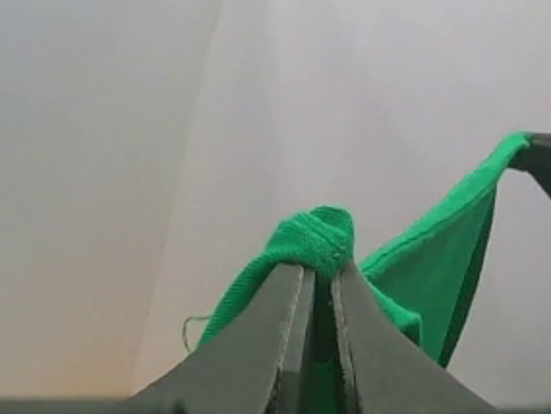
The actual distance between the spot at pixel (87, 180) and the spot at pixel (118, 347) is close to 28.1cm.
The actual distance between the spot at pixel (176, 204) and the spot at pixel (182, 70) is close to 20.3cm.
The actual distance between the spot at pixel (366, 113) and the spot at pixel (472, 31) is close to 17.3cm.
From the viewpoint of this photo, the spot at pixel (366, 113) is 99.6cm away.
In camera coordinates, the spot at pixel (176, 204) has a depth of 117.2cm.
